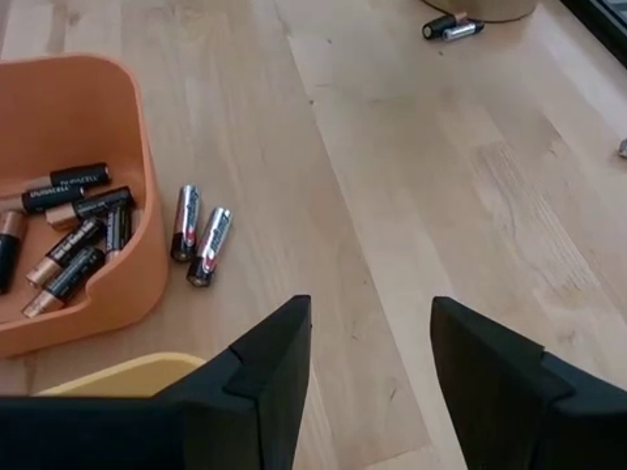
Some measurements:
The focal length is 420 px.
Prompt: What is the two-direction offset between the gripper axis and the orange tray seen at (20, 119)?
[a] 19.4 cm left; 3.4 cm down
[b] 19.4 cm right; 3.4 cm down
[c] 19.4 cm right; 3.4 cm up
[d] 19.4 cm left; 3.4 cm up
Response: d

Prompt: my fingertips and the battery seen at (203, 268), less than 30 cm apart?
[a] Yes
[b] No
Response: a

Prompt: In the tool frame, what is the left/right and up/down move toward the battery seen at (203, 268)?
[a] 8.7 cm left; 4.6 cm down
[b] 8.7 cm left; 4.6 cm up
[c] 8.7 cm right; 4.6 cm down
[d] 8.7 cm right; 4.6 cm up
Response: a

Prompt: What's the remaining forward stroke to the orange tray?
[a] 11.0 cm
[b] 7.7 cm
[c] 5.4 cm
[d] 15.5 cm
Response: d

